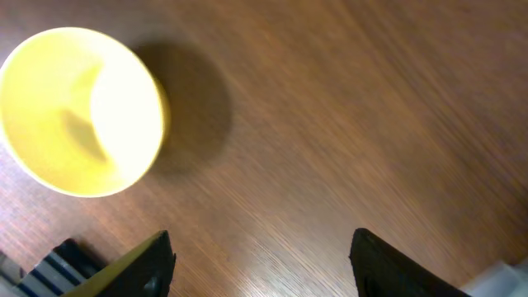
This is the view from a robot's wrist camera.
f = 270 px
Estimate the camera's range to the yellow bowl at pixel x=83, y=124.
The picture puts the yellow bowl at a depth of 23.6 centimetres.
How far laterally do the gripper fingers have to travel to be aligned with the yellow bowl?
The lateral offset of the yellow bowl from the gripper fingertips is 16.0 centimetres to the left.
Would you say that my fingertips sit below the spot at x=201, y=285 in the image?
No.
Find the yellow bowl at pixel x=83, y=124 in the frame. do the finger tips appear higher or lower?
In the frame, the finger tips appear lower than the yellow bowl at pixel x=83, y=124.
